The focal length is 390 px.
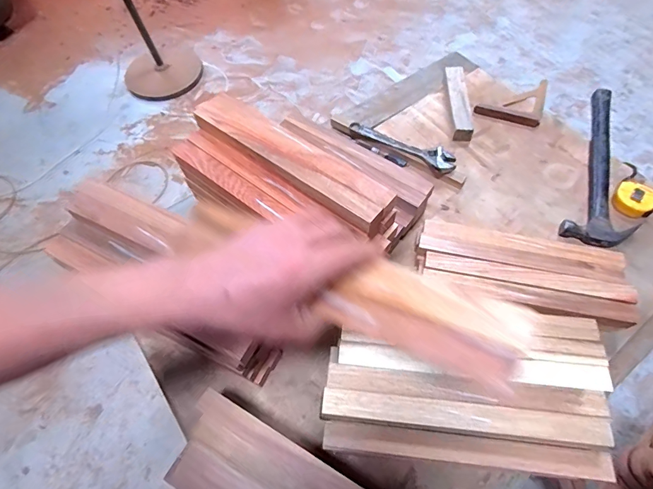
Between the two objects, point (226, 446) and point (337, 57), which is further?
point (337, 57)

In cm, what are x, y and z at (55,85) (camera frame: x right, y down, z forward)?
(-146.1, -85.8, 210.7)

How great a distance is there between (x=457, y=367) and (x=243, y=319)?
16.1 centimetres

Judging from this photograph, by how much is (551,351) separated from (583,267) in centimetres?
22.9

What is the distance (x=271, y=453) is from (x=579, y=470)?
1.175 ft

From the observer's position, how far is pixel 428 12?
7.504 ft

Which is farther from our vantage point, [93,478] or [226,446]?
[93,478]

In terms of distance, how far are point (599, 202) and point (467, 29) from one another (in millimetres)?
1854

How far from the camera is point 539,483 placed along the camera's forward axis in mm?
1147

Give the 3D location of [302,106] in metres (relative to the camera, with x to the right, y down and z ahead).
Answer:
(-0.121, -0.694, 1.969)

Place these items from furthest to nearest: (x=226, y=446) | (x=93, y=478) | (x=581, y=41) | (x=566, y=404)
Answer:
(x=581, y=41), (x=93, y=478), (x=226, y=446), (x=566, y=404)

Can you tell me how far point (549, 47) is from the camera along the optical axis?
2.119 m

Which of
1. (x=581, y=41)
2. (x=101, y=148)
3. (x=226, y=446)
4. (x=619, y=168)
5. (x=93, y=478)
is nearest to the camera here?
(x=226, y=446)

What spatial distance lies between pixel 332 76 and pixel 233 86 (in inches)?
20.38

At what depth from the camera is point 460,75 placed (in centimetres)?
90.1

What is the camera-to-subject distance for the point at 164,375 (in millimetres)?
632

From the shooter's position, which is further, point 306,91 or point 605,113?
point 306,91

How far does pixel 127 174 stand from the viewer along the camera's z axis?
5.662 ft

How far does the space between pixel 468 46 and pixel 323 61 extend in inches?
31.36

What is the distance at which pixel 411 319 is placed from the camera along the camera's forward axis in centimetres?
30.1

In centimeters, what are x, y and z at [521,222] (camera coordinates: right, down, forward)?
(37.5, -4.3, 75.1)

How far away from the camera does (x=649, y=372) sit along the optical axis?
126.9 cm

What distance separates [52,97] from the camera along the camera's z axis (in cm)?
201.1
